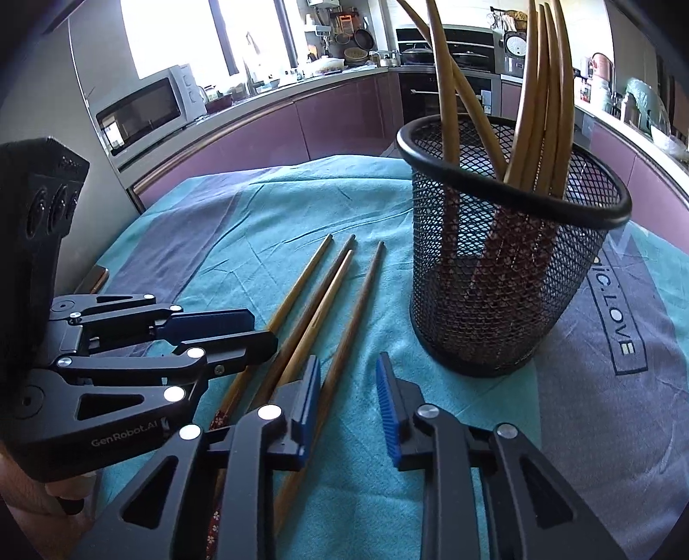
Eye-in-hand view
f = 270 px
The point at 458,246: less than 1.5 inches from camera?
No
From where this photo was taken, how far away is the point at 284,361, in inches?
5.4 inches
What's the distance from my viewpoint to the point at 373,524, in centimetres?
8.1 centimetres
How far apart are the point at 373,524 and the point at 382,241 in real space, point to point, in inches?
6.8 inches
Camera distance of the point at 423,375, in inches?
4.8 inches
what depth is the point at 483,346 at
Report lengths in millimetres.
100 millimetres
